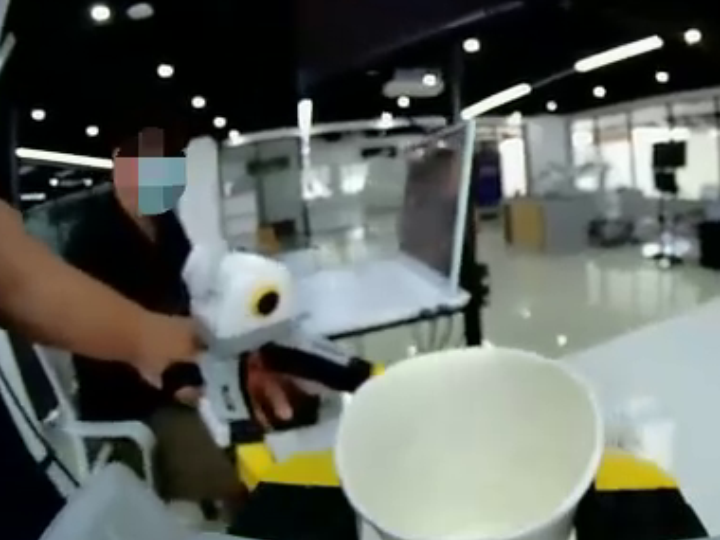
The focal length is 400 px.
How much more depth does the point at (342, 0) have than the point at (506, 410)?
Approx. 0.504 m.
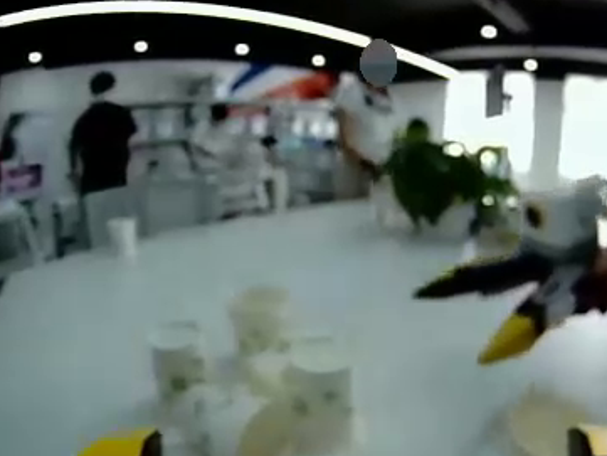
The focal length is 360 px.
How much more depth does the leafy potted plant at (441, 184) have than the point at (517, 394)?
Approx. 0.510 m.
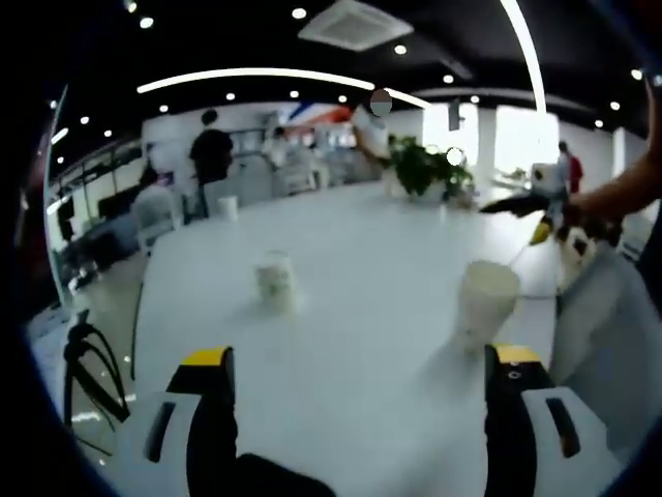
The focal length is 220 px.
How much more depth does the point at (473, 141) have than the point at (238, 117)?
Approx. 0.853 m.
